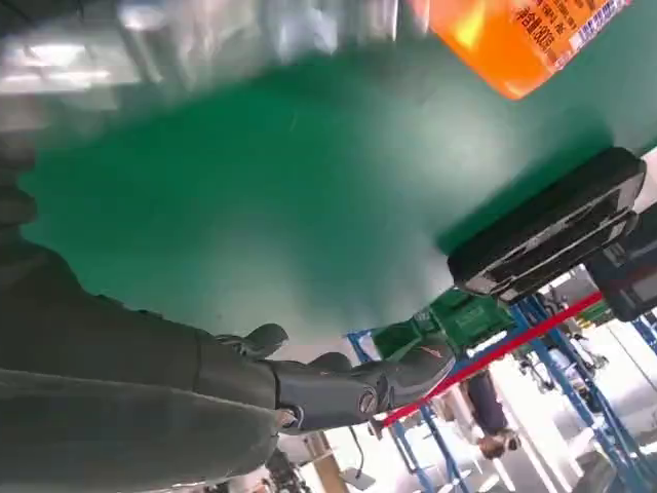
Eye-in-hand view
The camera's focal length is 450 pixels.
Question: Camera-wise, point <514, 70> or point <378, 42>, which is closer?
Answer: Point <514, 70>.

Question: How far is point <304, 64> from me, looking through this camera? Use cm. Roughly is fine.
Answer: 21 centimetres.

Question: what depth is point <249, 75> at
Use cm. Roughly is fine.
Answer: 21 centimetres.

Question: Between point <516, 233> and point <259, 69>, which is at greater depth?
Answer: Point <516, 233>.

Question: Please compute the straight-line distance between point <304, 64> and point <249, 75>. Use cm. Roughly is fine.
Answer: 3 centimetres.

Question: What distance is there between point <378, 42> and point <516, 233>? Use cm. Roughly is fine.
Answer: 38 centimetres.

